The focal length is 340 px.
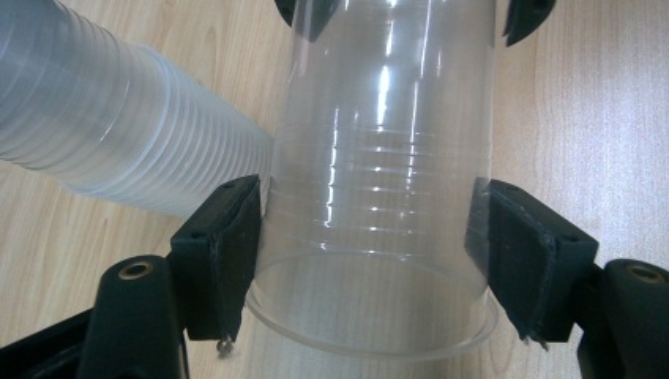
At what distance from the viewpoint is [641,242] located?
0.468 ft

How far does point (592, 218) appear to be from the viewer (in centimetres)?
15.1

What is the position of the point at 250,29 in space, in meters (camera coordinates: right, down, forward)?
(-0.065, -0.124, 0.264)

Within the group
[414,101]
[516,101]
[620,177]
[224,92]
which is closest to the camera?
[414,101]

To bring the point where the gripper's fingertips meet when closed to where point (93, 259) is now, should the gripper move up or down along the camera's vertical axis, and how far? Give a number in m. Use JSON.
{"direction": "down", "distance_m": 0.047}

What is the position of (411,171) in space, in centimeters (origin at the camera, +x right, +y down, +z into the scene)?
(1.5, -0.4, 6.8)

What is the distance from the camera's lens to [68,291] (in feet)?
0.873

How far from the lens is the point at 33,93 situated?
4.15 inches

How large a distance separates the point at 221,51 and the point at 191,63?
30 millimetres

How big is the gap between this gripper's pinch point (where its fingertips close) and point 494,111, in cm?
10.9

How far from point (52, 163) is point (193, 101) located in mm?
58

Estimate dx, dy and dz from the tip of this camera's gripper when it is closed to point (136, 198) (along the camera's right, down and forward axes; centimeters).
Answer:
(-9.6, -0.4, 3.6)

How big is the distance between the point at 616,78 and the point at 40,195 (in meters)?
0.436

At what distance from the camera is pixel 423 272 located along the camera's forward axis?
67 millimetres

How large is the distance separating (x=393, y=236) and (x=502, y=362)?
123 millimetres

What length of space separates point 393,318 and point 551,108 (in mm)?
153

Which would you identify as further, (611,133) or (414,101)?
(611,133)

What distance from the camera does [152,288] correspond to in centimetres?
6.4

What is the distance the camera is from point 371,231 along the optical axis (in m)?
0.068

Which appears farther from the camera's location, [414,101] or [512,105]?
[512,105]

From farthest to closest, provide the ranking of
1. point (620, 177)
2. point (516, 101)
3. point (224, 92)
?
1. point (224, 92)
2. point (516, 101)
3. point (620, 177)

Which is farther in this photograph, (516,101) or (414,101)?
(516,101)

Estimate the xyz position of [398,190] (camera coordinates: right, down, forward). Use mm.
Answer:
(13, 0, 68)

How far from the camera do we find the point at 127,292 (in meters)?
0.062

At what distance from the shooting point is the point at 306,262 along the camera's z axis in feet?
0.236

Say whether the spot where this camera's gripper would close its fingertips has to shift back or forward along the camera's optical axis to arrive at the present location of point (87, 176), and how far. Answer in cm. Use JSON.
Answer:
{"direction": "forward", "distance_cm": 1.9}

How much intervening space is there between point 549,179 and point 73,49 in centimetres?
19.8
